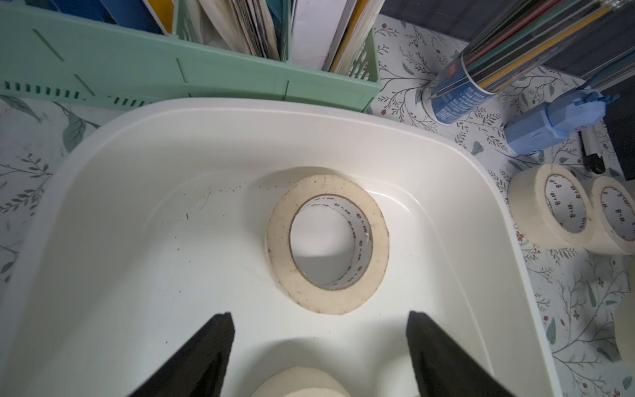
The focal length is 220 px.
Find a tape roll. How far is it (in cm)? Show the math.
Location: (340, 295)
Edges: (274, 269), (383, 218)
Size in the image = √((383 − 274)² + (269 − 218)²) = 120 px
Physical size ≈ 11.3 cm
Distance from the camera = focal length × physical size ÷ size in the image = 220 × 11.3 ÷ 120 = 20.7 cm
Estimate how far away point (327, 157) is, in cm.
21.8
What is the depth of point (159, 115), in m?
0.136
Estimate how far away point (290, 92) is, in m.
0.199
